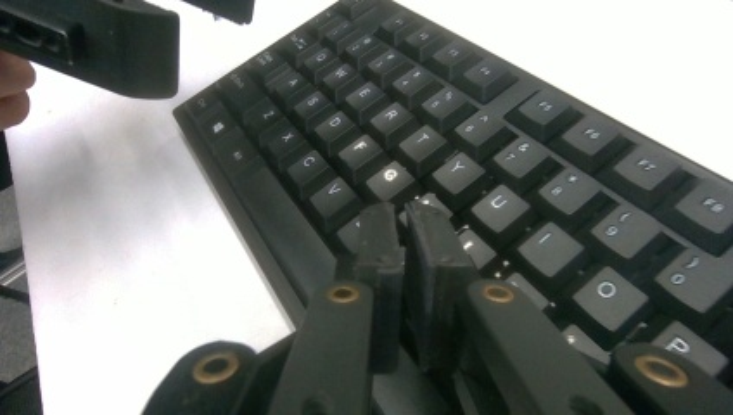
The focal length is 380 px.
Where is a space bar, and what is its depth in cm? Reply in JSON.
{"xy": [298, 249], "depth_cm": 13.1}
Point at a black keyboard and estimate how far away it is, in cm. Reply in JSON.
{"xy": [376, 113], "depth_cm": 15.7}
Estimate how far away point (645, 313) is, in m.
0.095
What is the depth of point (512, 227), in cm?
11.5
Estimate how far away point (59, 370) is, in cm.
14.5
